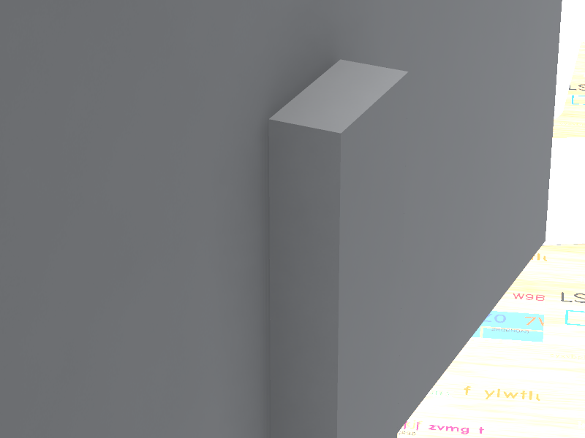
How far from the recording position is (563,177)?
1128mm

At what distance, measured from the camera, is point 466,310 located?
83.5 cm

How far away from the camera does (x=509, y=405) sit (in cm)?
96.0

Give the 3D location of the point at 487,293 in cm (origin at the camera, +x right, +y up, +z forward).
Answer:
(8.9, -3.4, 85.8)

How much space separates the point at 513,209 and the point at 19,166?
1.439 feet

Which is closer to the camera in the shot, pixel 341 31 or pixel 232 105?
pixel 232 105

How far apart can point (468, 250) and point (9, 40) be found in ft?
1.311

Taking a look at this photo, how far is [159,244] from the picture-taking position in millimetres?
545

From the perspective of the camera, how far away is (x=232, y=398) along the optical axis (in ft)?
2.021

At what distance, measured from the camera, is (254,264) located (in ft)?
2.004

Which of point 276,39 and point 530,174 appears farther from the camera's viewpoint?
point 530,174

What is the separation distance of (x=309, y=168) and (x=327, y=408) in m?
0.088

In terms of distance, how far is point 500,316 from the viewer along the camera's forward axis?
1041mm

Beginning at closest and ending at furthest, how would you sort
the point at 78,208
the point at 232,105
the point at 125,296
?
1. the point at 78,208
2. the point at 125,296
3. the point at 232,105

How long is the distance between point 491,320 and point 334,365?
0.424 m

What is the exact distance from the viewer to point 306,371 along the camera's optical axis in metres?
0.630

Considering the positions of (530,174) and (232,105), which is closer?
(232,105)

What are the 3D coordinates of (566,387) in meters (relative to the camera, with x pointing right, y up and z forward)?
(0.142, -0.088, 0.975)

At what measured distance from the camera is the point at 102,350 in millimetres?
526

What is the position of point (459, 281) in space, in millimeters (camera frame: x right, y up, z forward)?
(73, -27, 816)

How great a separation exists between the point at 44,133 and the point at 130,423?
113mm

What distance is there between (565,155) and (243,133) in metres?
0.601

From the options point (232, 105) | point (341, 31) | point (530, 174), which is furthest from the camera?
point (530, 174)
